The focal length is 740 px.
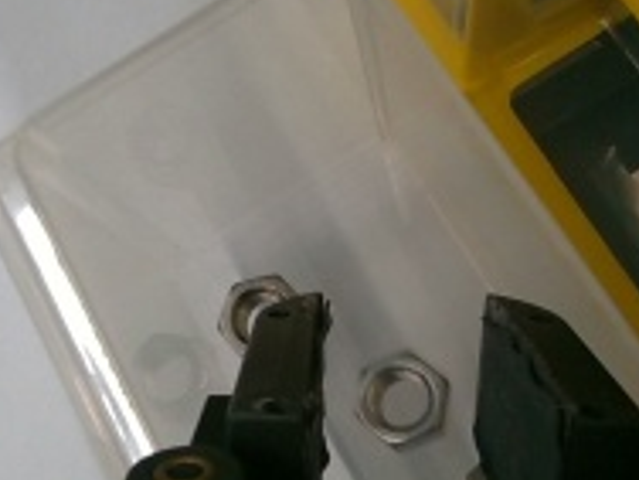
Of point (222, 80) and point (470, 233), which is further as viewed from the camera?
point (470, 233)

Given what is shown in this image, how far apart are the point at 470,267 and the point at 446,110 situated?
3.65 inches

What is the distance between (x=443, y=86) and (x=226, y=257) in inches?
4.59

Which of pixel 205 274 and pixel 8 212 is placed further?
pixel 205 274

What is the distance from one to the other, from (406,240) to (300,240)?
3.2cm

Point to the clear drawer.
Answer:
(124, 199)

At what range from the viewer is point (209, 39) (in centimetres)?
13.4

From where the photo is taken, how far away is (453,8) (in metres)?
0.183

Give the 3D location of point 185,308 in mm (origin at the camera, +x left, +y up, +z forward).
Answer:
(40, -21, 223)

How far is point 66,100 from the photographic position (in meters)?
0.128

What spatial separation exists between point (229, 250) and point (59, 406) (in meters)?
0.069

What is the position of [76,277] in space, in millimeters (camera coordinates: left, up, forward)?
(41, -6, 125)

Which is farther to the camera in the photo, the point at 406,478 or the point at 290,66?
the point at 406,478

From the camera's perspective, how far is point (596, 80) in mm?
200

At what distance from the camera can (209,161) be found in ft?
0.557

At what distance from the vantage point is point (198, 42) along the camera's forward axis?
13.3cm

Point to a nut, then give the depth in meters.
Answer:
(399, 400), 0.203 meters

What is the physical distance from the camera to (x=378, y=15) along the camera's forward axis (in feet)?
0.457

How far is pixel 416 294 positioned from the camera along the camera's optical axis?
0.703 feet
